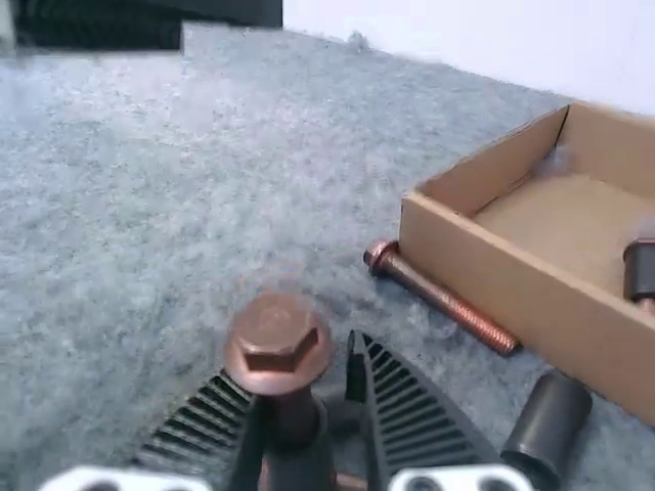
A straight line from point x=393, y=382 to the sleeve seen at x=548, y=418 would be 7.9 cm long.
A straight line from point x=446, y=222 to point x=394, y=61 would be 35.6 cm long.
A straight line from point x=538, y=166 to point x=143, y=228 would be 23.3 cm long.
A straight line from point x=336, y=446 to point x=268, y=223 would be 12.9 cm long.
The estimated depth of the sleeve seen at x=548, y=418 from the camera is 15.0 cm.
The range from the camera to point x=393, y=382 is 10.1 cm.
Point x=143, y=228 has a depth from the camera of 24.3 cm.
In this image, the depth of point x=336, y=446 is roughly 14.9 cm.
